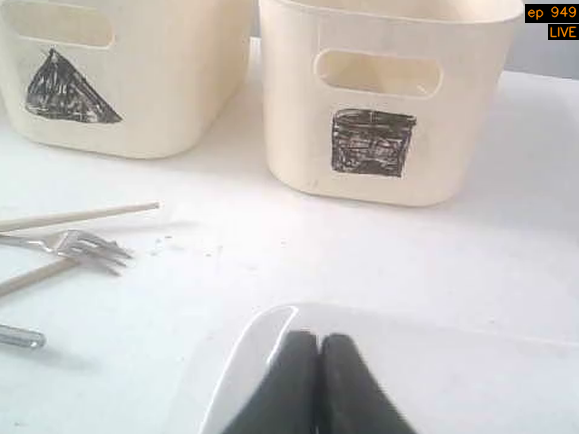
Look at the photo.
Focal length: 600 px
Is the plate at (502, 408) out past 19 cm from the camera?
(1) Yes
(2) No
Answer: (1) Yes
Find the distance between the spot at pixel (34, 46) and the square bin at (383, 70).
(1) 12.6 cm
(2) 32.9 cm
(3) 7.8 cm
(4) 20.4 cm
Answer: (2) 32.9 cm
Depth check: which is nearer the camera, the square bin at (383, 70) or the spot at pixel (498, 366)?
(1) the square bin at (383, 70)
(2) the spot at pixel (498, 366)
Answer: (2) the spot at pixel (498, 366)
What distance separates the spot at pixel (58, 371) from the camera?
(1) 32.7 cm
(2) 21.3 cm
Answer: (1) 32.7 cm
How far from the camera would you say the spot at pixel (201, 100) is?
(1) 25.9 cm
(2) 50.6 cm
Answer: (2) 50.6 cm
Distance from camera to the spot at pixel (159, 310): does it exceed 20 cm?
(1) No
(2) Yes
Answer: (2) Yes
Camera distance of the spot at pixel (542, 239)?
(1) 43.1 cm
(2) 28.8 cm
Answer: (1) 43.1 cm
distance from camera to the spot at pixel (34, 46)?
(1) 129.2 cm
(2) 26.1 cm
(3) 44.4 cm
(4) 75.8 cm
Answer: (3) 44.4 cm
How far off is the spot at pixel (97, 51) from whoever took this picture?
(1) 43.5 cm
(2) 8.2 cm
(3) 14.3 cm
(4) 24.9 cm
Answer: (1) 43.5 cm
